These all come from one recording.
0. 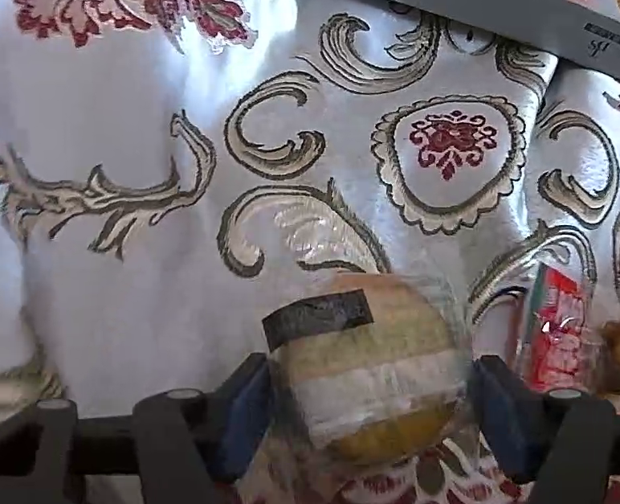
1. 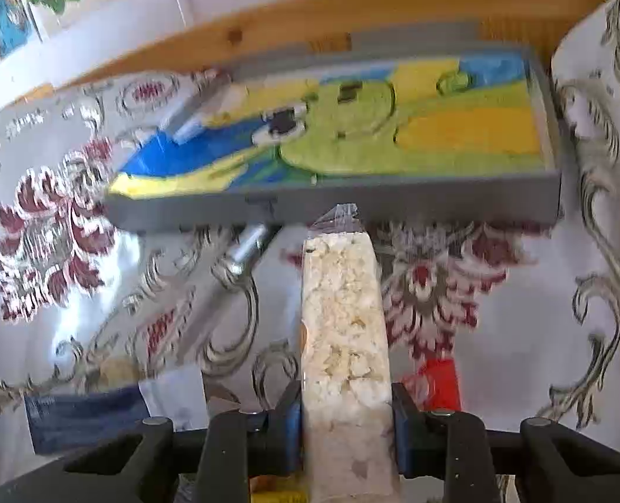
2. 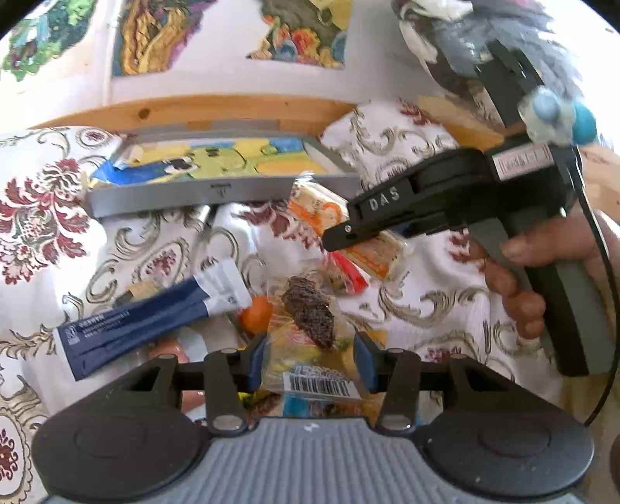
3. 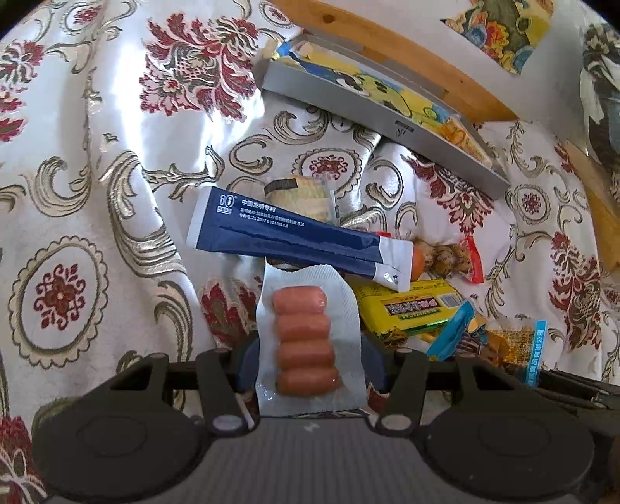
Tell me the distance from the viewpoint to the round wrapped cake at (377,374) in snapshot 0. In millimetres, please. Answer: about 133 millimeters
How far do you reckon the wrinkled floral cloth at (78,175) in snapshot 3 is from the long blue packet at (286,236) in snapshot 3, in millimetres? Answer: about 164 millimeters
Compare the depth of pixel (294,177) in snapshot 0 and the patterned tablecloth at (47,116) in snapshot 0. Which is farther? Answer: pixel (294,177) in snapshot 0
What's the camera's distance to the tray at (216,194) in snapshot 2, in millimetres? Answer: about 311 millimeters
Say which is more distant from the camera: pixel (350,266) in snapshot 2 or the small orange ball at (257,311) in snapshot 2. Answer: pixel (350,266) in snapshot 2
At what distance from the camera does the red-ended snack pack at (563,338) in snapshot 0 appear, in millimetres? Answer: about 207 millimeters
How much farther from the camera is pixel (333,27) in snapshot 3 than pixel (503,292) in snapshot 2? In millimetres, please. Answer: 233 millimeters
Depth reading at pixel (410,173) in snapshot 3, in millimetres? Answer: about 289 millimeters
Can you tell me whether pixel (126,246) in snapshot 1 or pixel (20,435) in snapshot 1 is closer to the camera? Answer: pixel (20,435) in snapshot 1
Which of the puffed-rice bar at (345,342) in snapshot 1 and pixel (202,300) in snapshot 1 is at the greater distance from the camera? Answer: pixel (202,300) in snapshot 1
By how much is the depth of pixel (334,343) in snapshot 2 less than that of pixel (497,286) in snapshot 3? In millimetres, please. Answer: 144 millimeters
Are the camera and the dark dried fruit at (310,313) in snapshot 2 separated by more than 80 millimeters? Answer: yes
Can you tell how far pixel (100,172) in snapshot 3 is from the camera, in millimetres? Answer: about 131 millimeters
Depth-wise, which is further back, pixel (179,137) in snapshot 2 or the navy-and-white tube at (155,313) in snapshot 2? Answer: pixel (179,137) in snapshot 2
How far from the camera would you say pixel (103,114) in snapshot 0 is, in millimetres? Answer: about 205 millimeters
